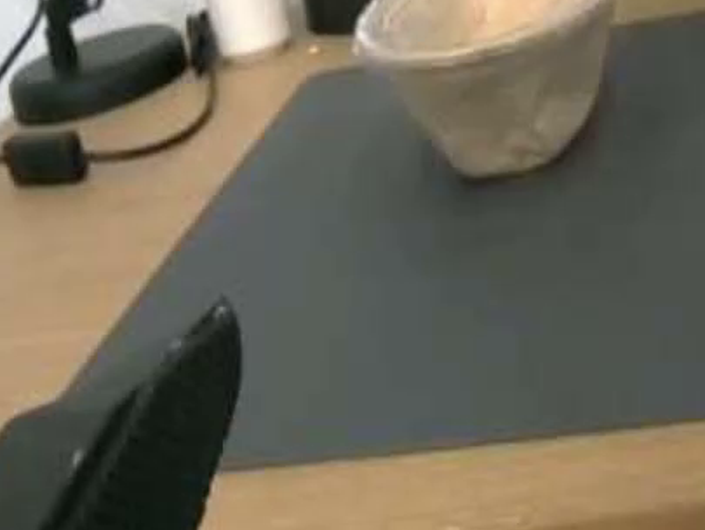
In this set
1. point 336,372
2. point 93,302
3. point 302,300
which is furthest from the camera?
point 93,302

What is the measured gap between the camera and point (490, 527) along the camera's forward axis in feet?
0.801

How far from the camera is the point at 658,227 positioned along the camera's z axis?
35.6cm

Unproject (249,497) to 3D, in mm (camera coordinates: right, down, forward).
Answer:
(-31, 56, 289)

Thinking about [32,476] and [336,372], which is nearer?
[32,476]

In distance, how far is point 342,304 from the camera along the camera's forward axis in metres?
0.375

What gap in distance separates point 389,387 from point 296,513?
0.056 meters

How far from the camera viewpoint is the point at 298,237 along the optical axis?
0.445 metres

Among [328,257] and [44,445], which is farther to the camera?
[328,257]

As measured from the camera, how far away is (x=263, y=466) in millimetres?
299

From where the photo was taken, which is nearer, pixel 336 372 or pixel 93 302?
pixel 336 372

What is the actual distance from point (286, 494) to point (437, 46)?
11.00 inches

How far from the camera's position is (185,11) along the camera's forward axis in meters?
0.976

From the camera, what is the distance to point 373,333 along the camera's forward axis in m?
0.349

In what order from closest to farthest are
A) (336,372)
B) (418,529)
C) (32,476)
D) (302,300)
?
(32,476)
(418,529)
(336,372)
(302,300)

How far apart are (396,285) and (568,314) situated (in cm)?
8.4

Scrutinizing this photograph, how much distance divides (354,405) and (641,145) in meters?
0.206

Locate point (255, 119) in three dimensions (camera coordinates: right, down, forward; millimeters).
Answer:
(-66, -79, 634)

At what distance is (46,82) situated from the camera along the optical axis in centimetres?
75.7

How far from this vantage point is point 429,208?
0.433 metres

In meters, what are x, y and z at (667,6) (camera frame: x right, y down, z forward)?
(0.245, -0.151, 0.626)

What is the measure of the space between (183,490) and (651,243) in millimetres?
288

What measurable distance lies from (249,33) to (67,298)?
1.123 ft
